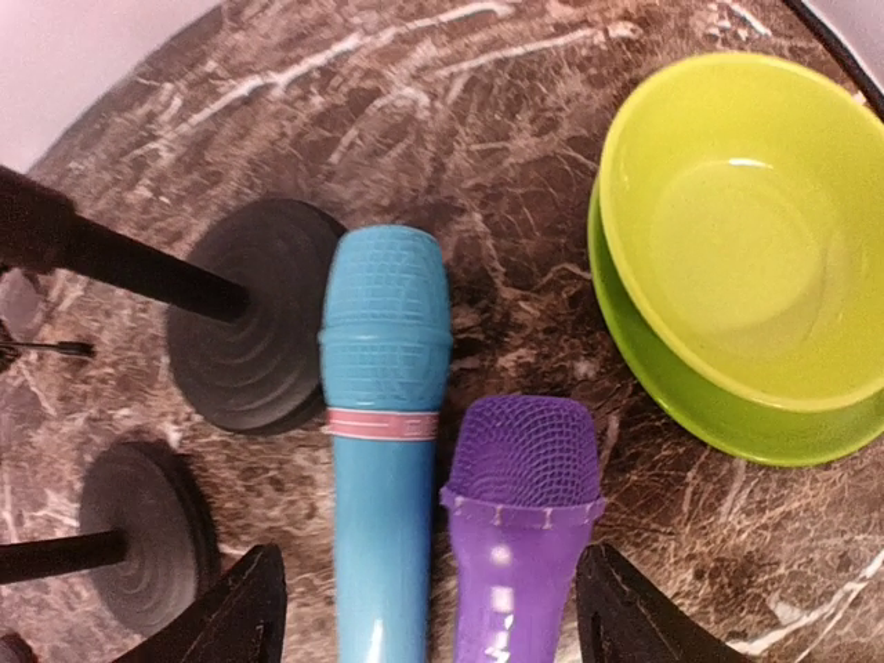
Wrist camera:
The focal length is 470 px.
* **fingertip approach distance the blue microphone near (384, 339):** 6.7 cm.
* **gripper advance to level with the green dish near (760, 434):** 3.9 cm.
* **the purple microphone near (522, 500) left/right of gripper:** Right.
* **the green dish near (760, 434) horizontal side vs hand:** Right.
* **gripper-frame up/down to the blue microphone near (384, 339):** 2.3 cm up.
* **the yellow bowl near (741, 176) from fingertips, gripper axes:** 11.3 cm right; 7.8 cm up; 9.0 cm forward.
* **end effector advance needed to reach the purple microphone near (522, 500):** 2.7 cm.
